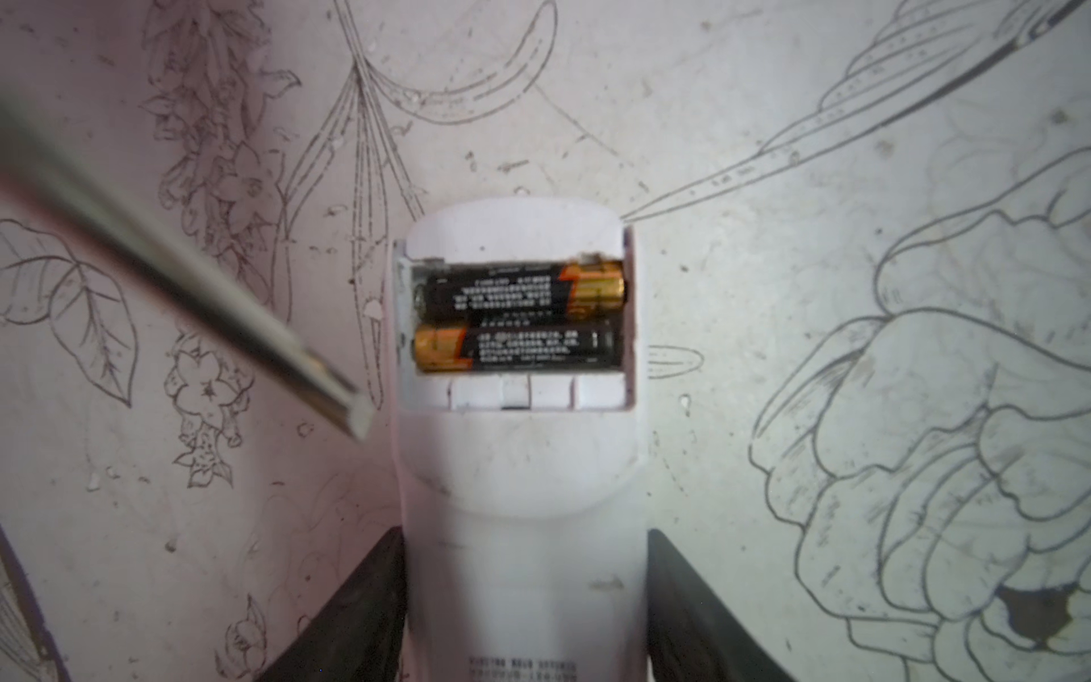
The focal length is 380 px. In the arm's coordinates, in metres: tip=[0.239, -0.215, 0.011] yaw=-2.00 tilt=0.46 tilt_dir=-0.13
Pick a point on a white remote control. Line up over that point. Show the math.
White remote control: at (520, 472)
Where the gripper would land: (520, 554)
Gap right in the image ≈ 0.002 m
Gap up in the image ≈ 0.026 m
Image right, in the arm's axes = (cos(yaw), sin(yaw)) = (cos(-2.00), sin(-2.00)) = (-0.416, -0.909)
Image up, in the arm's axes = (-sin(yaw), cos(yaw)) = (0.909, -0.416)
Move = gap right × image right + gap up × image up = 0.002 × (-0.416, -0.909) + 0.026 × (0.909, -0.416) = (0.023, -0.013) m
New position = tip + move = (0.239, -0.215) + (0.023, -0.013) = (0.262, -0.228) m
Distance to move = √(0.023² + (-0.013)²) = 0.026 m
Lined up before the move (within 0.02 m)? 0.026 ≥ 0.02, so no
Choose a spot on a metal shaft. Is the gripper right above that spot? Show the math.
Metal shaft: at (176, 284)
Where the gripper would land: (520, 554)
Gap right in the image ≈ -0.098 m
Gap up in the image ≈ 0.064 m
Image right, in the arm's axes = (cos(yaw), sin(yaw)) = (cos(-2.00), sin(-2.00)) = (-0.416, -0.909)
Image up, in the arm's axes = (-sin(yaw), cos(yaw)) = (0.909, -0.416)
Move = gap right × image right + gap up × image up = -0.098 × (-0.416, -0.909) + 0.064 × (0.909, -0.416) = (0.099, 0.062) m
New position = tip + move = (0.239, -0.215) + (0.099, 0.062) = (0.338, -0.153) m
Distance to move = √(0.099² + 0.062²) = 0.117 m
Lined up (within 0.02 m)? 0.117 ≥ 0.02, so no
